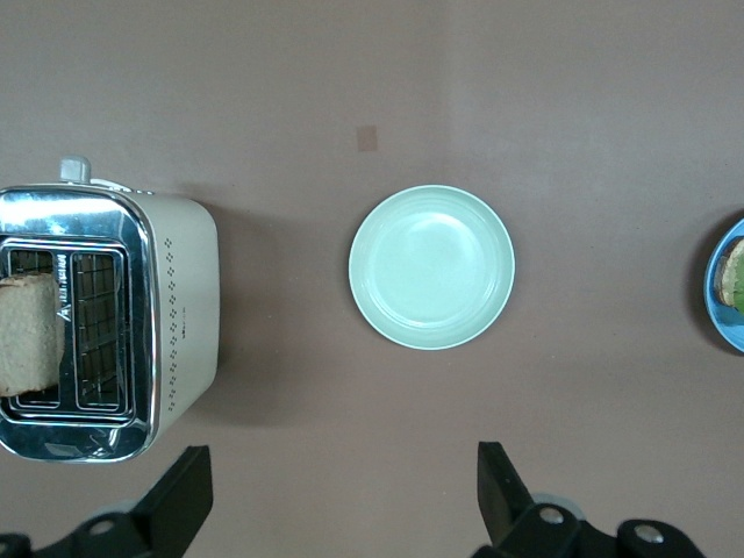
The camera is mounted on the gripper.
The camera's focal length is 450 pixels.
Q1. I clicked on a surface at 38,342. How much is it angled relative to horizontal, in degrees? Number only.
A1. 61

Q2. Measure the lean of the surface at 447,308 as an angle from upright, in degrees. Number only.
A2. 88

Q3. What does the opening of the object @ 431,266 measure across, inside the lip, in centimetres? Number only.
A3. 18.4

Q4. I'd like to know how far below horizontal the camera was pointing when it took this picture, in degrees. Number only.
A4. 83

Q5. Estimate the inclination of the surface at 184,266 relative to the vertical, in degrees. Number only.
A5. 1

